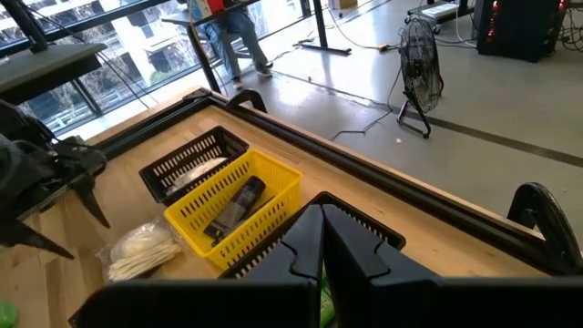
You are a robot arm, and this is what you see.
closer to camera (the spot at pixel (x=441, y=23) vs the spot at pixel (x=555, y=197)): The spot at pixel (x=555, y=197).
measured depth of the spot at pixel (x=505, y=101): 1.86 metres.
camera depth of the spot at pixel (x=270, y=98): 2.68 metres.
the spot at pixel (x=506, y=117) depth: 1.74 metres.
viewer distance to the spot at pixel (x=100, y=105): 3.24 metres.
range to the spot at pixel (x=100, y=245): 0.44 metres.
